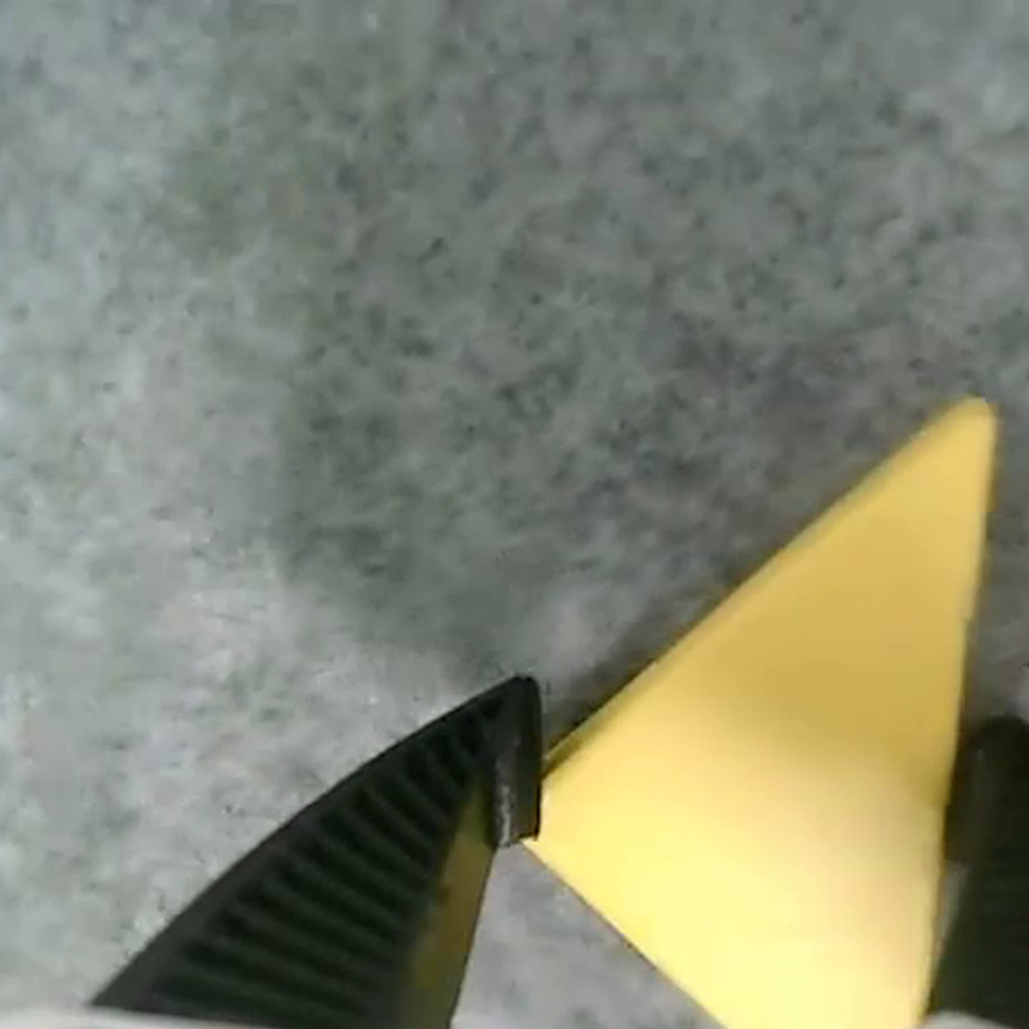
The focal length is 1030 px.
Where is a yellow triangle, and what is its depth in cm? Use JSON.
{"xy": [744, 810], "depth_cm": 11.2}
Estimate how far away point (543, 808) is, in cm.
11.5
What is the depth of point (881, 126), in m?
0.09
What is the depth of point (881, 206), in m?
0.09
